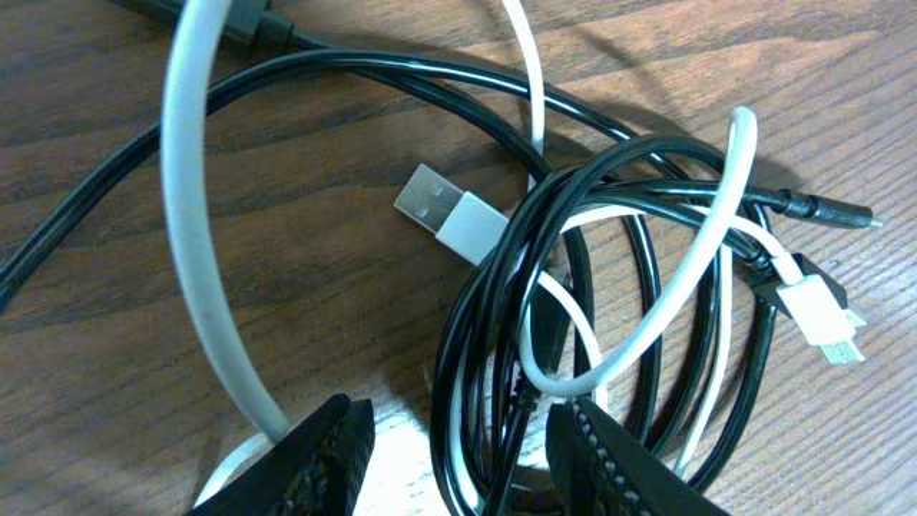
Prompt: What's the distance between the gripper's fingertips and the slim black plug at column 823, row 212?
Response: 0.116 metres

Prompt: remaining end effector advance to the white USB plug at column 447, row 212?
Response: 0.034 metres

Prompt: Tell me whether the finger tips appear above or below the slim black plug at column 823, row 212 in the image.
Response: Below

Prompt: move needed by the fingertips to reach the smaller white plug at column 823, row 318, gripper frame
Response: Right: 0.100 metres; up: 0.001 metres; forward: 0.036 metres

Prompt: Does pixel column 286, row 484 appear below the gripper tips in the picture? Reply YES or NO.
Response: YES

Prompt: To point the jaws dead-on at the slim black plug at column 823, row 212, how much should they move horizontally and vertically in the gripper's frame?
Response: Right: 0.101 metres; up: 0.027 metres

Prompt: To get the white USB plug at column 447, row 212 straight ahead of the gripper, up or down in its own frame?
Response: Up

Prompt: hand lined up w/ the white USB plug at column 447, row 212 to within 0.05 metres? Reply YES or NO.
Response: YES

